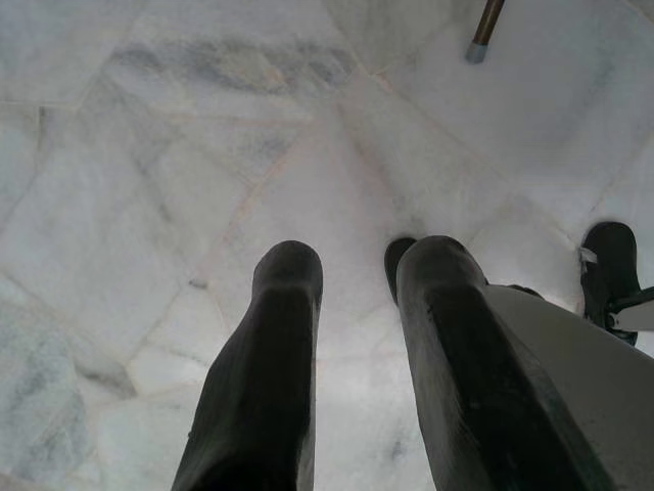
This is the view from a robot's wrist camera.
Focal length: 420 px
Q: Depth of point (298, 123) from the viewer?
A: 60.7 cm
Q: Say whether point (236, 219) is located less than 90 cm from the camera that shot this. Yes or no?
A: yes
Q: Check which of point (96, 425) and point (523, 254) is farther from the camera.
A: point (96, 425)
